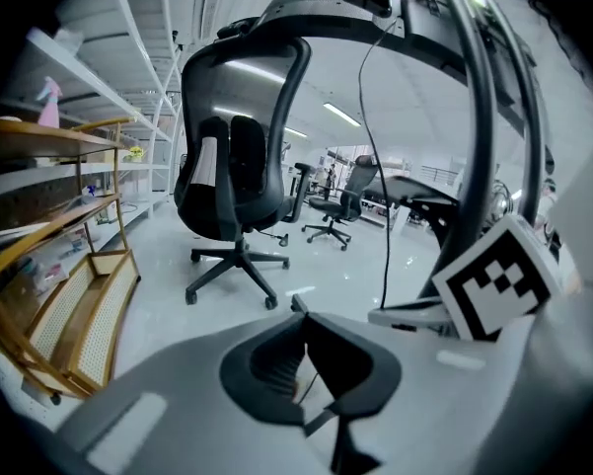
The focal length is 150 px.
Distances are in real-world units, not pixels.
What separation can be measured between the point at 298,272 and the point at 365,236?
5.960ft

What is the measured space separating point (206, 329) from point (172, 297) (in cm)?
26.1

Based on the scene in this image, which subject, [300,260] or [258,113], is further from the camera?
[300,260]

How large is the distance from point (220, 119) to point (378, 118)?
434.6cm

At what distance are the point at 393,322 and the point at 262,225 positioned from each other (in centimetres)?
49.4

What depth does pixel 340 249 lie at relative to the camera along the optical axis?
161.8 centimetres

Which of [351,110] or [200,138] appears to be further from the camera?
[351,110]

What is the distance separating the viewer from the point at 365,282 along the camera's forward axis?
106.1 cm

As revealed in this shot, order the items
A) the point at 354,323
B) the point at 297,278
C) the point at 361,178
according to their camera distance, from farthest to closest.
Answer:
the point at 361,178 → the point at 297,278 → the point at 354,323

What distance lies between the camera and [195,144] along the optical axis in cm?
39.9

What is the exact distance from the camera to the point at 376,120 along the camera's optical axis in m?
3.026

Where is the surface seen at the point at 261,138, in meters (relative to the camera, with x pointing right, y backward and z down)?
(-0.110, -0.416, -0.311)

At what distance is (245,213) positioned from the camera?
1.516 ft

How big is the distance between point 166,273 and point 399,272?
1946 mm

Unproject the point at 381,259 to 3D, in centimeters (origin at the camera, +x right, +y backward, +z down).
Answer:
(98.4, -157.7, 25.2)

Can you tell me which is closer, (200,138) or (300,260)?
(200,138)

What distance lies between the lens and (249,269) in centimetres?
72.6

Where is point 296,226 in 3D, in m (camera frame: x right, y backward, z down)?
(0.000, -2.076, -0.152)

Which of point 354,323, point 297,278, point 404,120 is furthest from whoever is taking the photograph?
point 404,120

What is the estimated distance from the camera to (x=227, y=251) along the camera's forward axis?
78.5cm

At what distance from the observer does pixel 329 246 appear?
163.5 centimetres

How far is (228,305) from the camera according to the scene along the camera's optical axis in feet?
2.078

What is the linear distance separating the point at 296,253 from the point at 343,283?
0.493 metres
